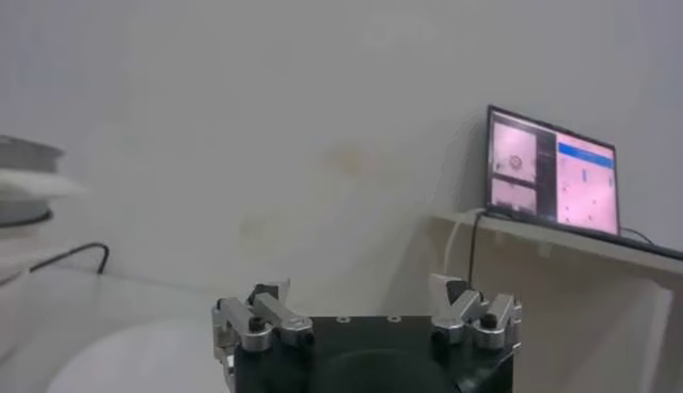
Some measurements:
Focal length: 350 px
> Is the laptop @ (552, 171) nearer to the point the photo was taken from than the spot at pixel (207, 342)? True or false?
False
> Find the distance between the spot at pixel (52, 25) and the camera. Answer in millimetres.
604mm
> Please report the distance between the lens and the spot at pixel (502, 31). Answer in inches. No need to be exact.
32in
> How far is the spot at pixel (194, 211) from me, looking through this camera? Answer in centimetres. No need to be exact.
68cm
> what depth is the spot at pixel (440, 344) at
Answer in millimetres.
148mm
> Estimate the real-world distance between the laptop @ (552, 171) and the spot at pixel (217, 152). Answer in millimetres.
721mm
